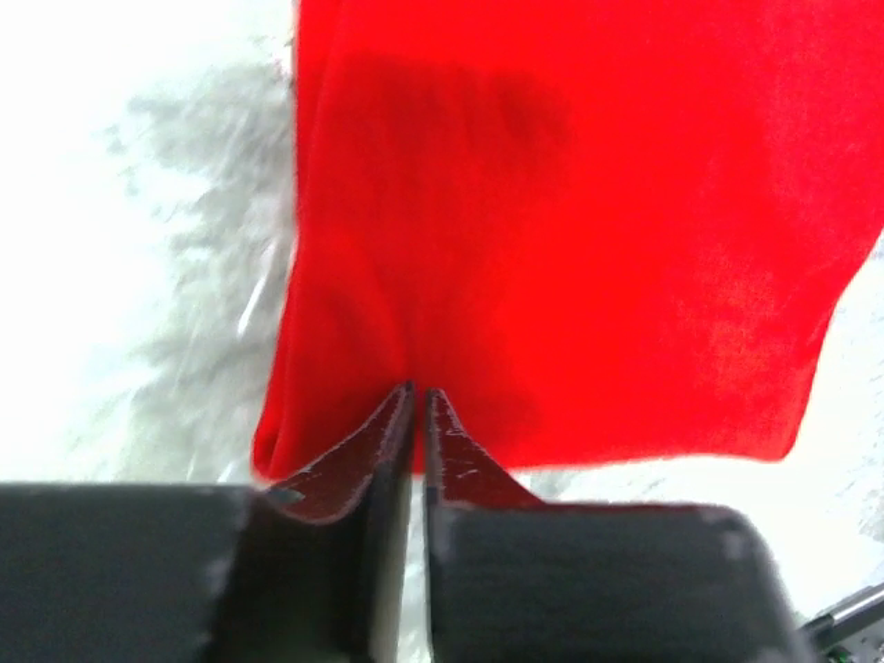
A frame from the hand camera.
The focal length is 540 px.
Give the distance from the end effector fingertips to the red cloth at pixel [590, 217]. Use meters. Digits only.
0.074
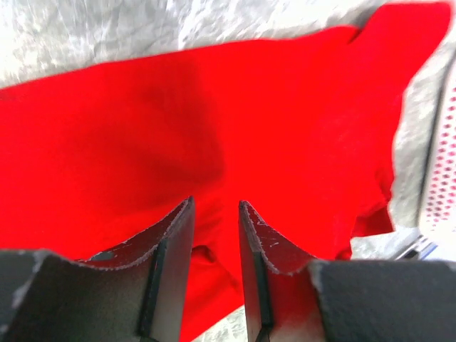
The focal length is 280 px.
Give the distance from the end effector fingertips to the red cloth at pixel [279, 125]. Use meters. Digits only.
0.081
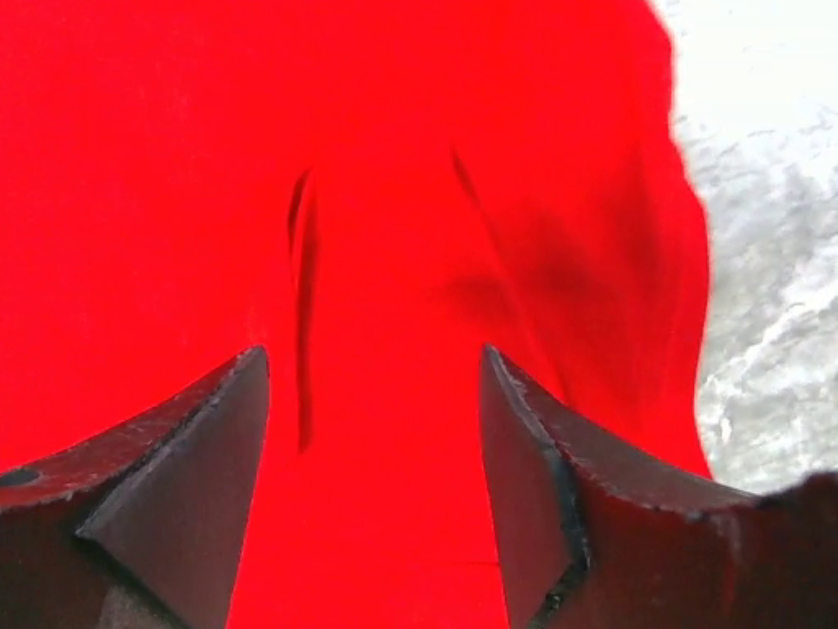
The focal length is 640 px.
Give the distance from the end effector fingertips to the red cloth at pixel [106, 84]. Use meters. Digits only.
0.158
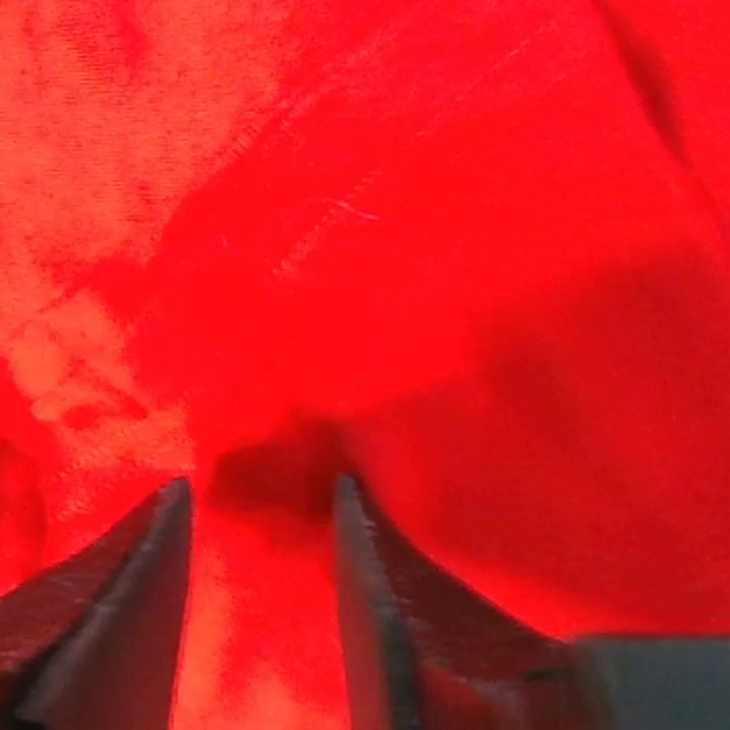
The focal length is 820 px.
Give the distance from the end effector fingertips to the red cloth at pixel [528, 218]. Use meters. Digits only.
0.067
